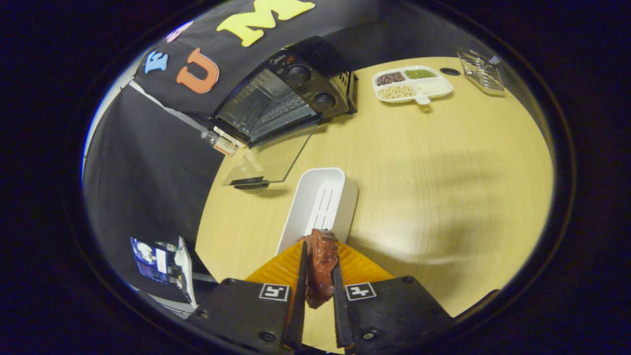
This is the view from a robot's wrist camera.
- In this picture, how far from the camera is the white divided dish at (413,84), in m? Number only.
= 0.205
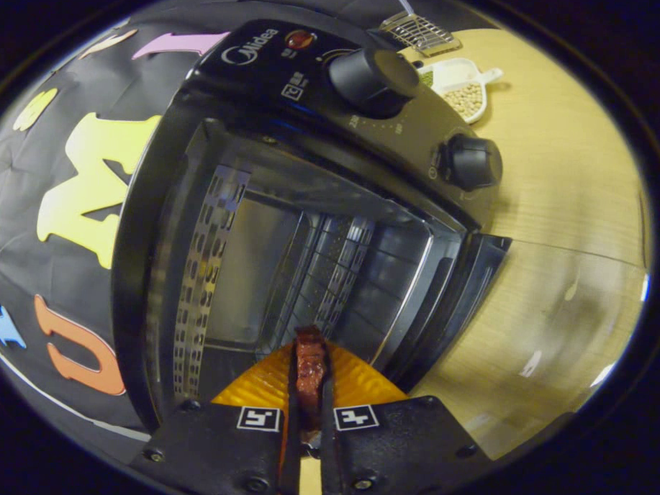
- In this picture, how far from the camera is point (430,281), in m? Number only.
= 0.130
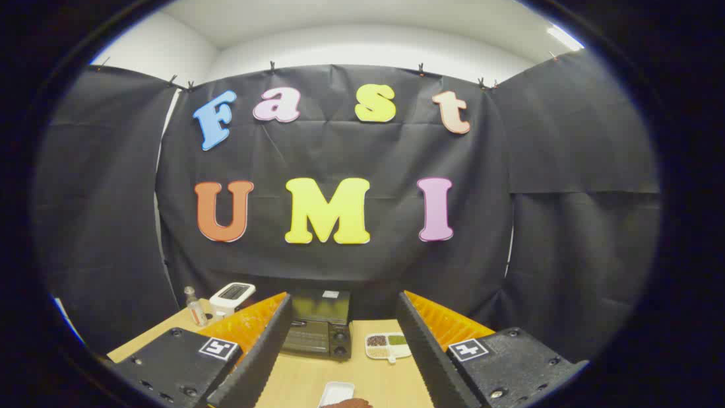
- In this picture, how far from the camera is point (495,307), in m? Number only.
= 0.804
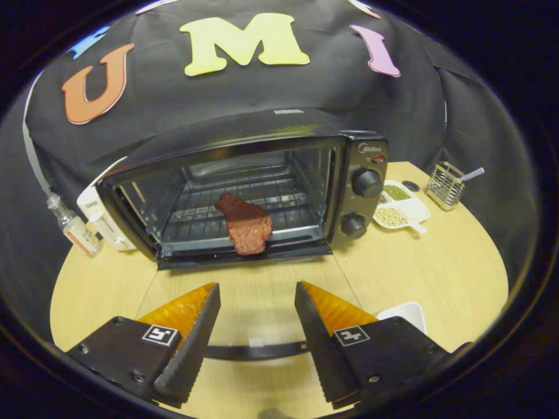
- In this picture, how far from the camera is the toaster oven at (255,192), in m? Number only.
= 0.352
